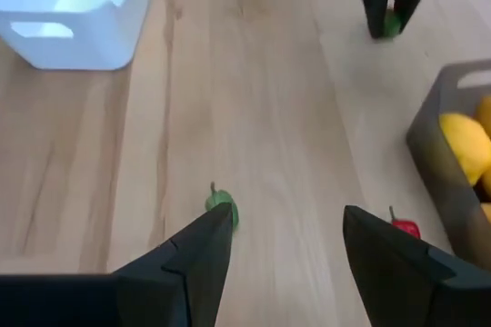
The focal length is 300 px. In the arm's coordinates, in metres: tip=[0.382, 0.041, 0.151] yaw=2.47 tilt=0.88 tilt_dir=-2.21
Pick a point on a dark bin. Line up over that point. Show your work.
Dark bin: at (476, 246)
Going straight down, the gripper lands at: (282, 281)
Gap right in the picture ≈ 0.153 m
Gap up in the picture ≈ 0.022 m
Picture right, in the arm's axes = (cos(yaw), sin(yaw)) = (cos(2.47), sin(2.47)) = (-0.783, 0.622)
Picture up, in the arm's axes = (-sin(yaw), cos(yaw)) = (-0.622, -0.783)
Move = gap right × picture right + gap up × picture up = 0.153 × (-0.783, 0.622) + 0.022 × (-0.622, -0.783) = (-0.133, 0.078) m
Target = tip + move = (0.382, 0.041) + (-0.133, 0.078) = (0.249, 0.119) m
Distance to move = √((-0.133)² + 0.078²) = 0.154 m
Lined up to begin with (within 0.02 m)? 0.154 ≥ 0.02, so no
